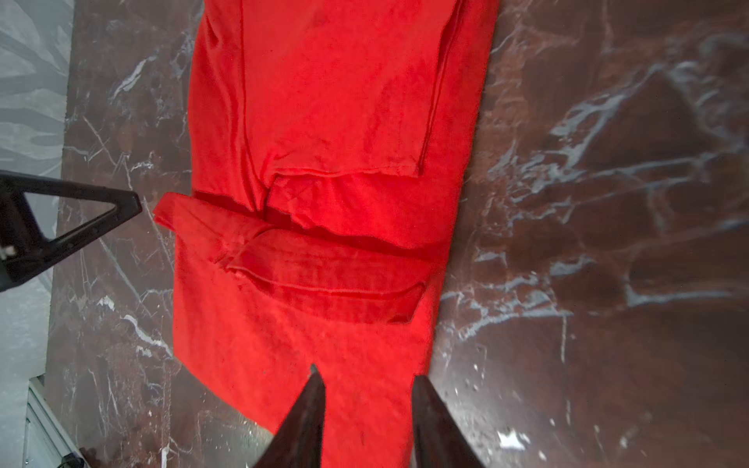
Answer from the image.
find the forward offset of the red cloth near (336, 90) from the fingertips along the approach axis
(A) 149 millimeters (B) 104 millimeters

A

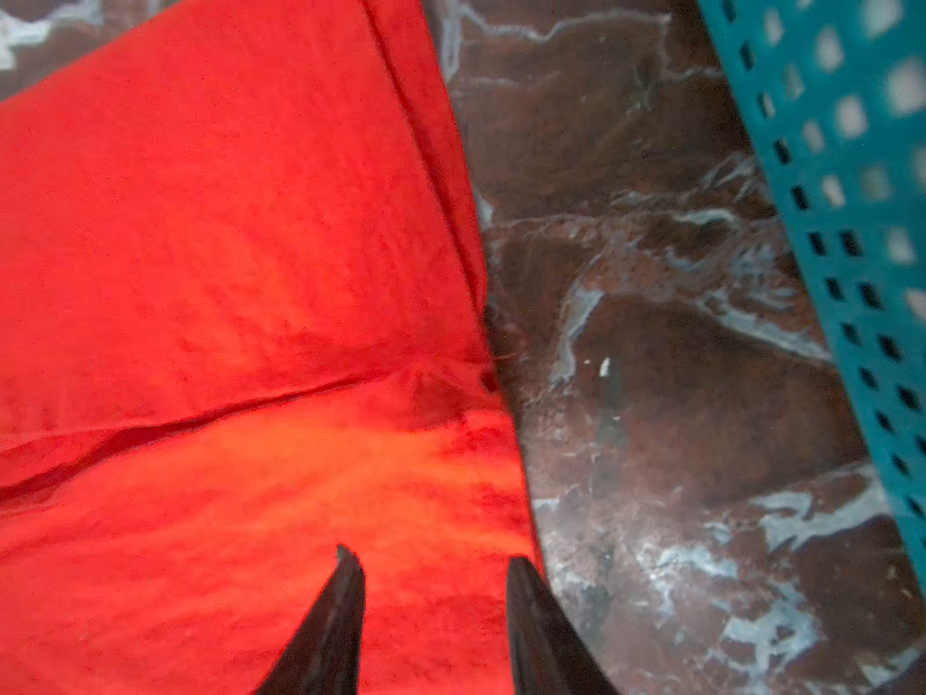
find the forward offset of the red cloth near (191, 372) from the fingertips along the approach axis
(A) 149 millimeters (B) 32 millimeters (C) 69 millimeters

C

